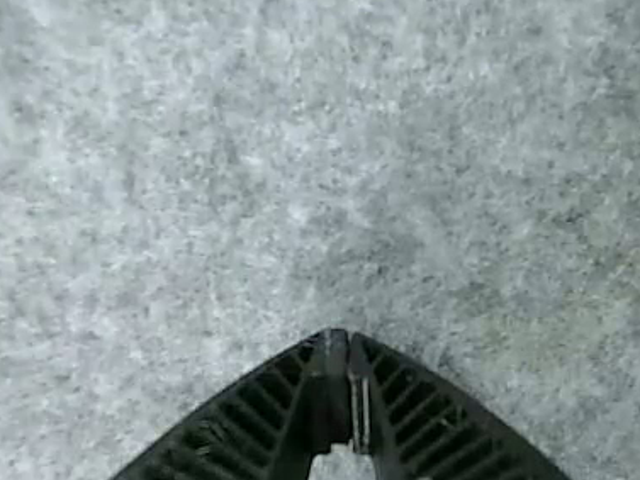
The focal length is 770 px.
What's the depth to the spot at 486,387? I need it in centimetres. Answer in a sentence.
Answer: The spot at 486,387 lies at roughly 13.6 cm from the camera.
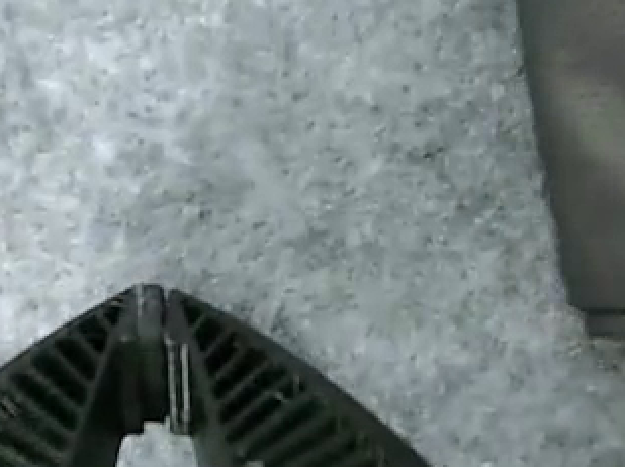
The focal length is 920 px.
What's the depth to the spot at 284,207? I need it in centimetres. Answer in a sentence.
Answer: The spot at 284,207 lies at roughly 13.5 cm from the camera.
